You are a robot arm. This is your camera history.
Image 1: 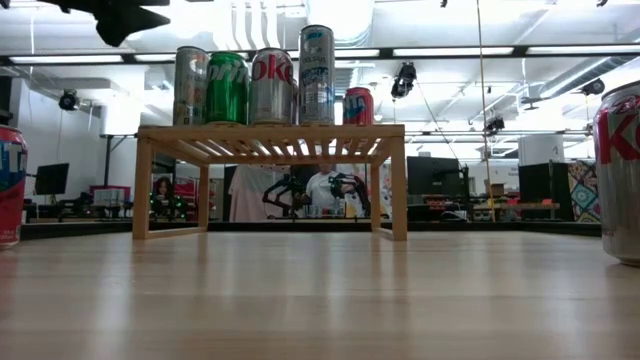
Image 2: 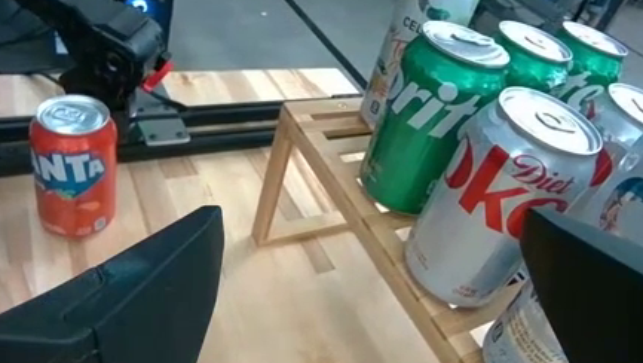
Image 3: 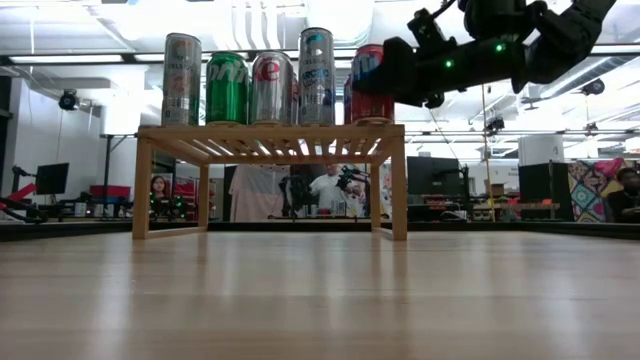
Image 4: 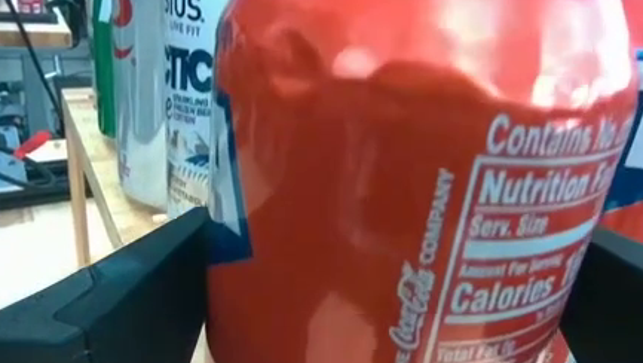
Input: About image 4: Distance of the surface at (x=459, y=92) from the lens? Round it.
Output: 5 centimeters
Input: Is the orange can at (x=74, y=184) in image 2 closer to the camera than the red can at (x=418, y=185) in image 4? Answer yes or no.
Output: No
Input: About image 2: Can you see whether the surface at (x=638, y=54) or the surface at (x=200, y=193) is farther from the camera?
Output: The surface at (x=638, y=54)
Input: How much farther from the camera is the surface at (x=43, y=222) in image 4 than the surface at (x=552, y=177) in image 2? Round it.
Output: 28 centimeters
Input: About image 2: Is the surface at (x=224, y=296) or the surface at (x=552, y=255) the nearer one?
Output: The surface at (x=552, y=255)
